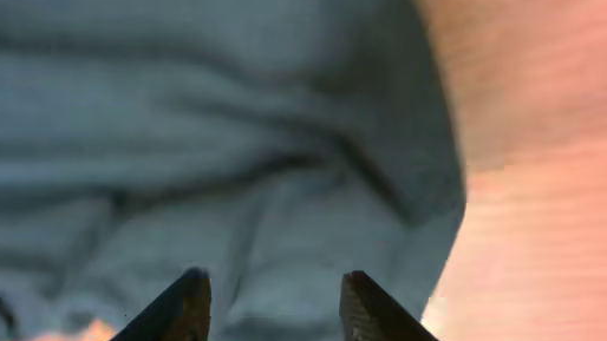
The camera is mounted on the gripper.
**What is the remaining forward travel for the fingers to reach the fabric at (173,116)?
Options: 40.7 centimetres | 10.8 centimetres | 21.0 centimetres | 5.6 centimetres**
10.8 centimetres

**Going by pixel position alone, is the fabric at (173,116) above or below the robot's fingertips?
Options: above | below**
above

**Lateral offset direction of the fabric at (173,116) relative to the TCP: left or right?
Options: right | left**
left

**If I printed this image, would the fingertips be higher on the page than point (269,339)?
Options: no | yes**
yes

